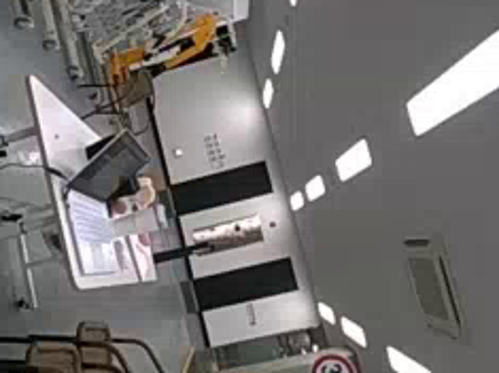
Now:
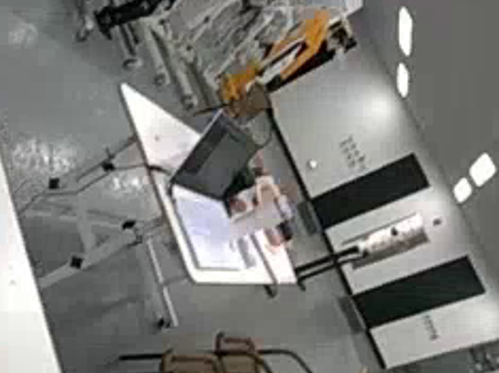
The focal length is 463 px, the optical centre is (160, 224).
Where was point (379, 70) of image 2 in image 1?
[250, 79]
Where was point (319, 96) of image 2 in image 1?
[195, 91]
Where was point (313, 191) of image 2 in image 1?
[174, 178]
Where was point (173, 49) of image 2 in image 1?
[66, 16]
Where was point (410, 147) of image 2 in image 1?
[263, 154]
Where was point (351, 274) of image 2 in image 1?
[195, 262]
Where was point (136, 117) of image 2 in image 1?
[41, 114]
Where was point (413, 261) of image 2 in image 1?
[247, 256]
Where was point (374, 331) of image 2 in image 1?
[205, 314]
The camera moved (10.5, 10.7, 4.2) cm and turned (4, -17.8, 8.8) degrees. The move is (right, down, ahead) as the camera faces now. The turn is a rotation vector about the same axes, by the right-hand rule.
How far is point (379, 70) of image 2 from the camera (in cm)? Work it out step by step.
Same point in image 1: (250, 79)
Lens distortion: small
With the camera's turn undone = (250, 79) rotated by (-4, 17.8, -8.8) degrees = (386, 75)
Disparity in x = 386 − 379 = 7 px, too small to triangulate
Depth by eye ≈ 775.9 cm
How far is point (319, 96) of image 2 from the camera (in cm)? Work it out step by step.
Same point in image 1: (195, 91)
Lens distortion: small
With the camera's turn undone = (195, 91) rotated by (-4, 17.8, -8.8) degrees = (325, 102)
Disparity in x = 325 − 319 = 6 px, too small to triangulate
Depth by eye ≈ 811.3 cm
